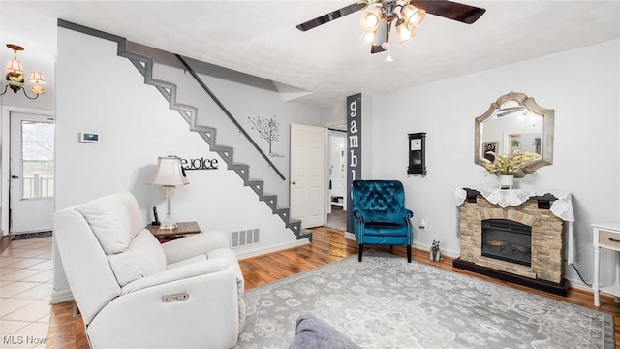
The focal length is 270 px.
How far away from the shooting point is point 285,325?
2154 millimetres

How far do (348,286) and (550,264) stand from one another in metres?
2.12

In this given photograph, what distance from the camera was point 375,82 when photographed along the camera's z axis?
13.2ft

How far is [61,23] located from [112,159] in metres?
1.27

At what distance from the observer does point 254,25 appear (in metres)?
2.47

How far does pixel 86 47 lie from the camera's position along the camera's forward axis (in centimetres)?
256

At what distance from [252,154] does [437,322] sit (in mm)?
3672

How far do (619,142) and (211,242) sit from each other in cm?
408

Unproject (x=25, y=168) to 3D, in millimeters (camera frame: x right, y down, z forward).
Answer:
(-5109, -113, 4836)

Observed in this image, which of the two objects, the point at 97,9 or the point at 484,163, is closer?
the point at 97,9

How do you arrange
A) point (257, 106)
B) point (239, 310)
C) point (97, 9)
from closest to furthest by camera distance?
1. point (239, 310)
2. point (97, 9)
3. point (257, 106)

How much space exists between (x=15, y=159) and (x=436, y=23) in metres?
6.78

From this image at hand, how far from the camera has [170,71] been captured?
3.91m

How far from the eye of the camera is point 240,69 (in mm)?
3523

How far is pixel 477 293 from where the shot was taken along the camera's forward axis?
2.71 m

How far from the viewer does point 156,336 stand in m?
1.62

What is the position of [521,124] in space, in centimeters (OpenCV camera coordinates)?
(255, -60, 324)

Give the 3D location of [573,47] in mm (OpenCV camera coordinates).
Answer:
(2788, -1335, 2842)

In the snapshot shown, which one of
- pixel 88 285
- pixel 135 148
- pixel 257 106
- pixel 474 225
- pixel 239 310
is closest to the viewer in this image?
pixel 88 285

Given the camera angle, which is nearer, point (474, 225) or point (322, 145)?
point (474, 225)

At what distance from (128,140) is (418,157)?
382 cm

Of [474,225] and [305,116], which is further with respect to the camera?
[305,116]

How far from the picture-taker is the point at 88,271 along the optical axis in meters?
1.51
